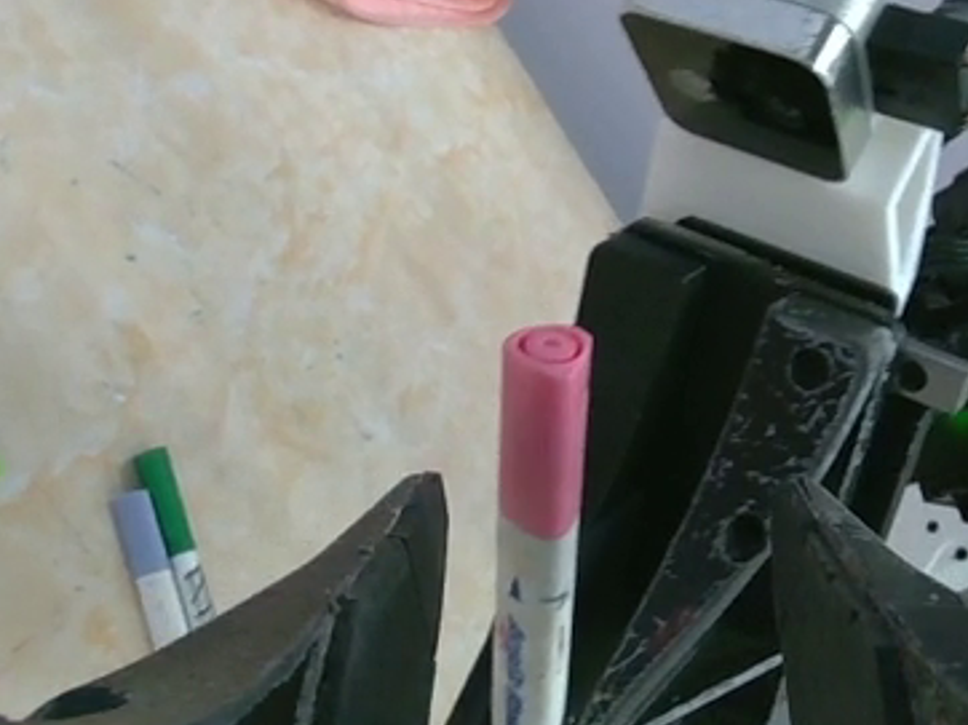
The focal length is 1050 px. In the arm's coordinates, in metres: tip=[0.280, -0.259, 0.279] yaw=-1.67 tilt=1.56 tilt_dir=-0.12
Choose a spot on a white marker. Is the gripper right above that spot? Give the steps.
White marker: at (544, 402)
Going straight down, the gripper lands at: (566, 526)
Error right in the picture ≈ -0.019 m
Error up in the picture ≈ 0.006 m
Picture right, in the arm's axes = (cos(yaw), sin(yaw)) = (cos(-1.67), sin(-1.67)) = (-0.099, -0.995)
Picture up, in the arm's axes = (-sin(yaw), cos(yaw)) = (0.995, -0.099)
Move = error right · picture right + error up · picture up = -0.019 · (-0.099, -0.995) + 0.006 · (0.995, -0.099) = (0.008, 0.018) m
Goal = tip + move = (0.280, -0.259) + (0.008, 0.018) = (0.288, -0.241) m
Distance to move = √(0.008² + 0.018²) = 0.01970 m
Lined up (within 0.02 m)? 0.01970 < 0.02, so yes
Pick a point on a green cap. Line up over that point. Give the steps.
Green cap: at (151, 464)
Going straight down, the gripper lands at: (566, 526)
Error right in the picture ≈ 0.035 m (measured parallel to the ground, though from here the point appears left of the landing spot)
Error up in the picture ≈ 0.135 m
Picture right, in the arm's axes = (cos(yaw), sin(yaw)) = (cos(-1.67), sin(-1.67)) = (-0.099, -0.995)
Picture up, in the arm's axes = (-sin(yaw), cos(yaw)) = (0.995, -0.099)
Move = error right · picture right + error up · picture up = 0.035 · (-0.099, -0.995) + 0.135 · (0.995, -0.099) = (0.131, -0.048) m
Goal = tip + move = (0.280, -0.259) + (0.131, -0.048) = (0.411, -0.307) m
Distance to move = √(0.131² + (-0.048)²) = 0.140 m
Lined up before the move (within 0.02 m)? 0.140 ≥ 0.02, so no
